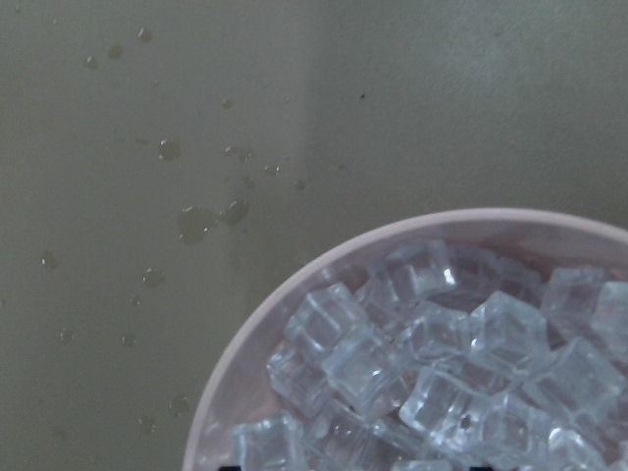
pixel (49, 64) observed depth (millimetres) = 272
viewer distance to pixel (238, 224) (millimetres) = 251
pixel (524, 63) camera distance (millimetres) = 227
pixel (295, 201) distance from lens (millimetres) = 246
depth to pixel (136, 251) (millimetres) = 261
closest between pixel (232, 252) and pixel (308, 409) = pixel (308, 409)
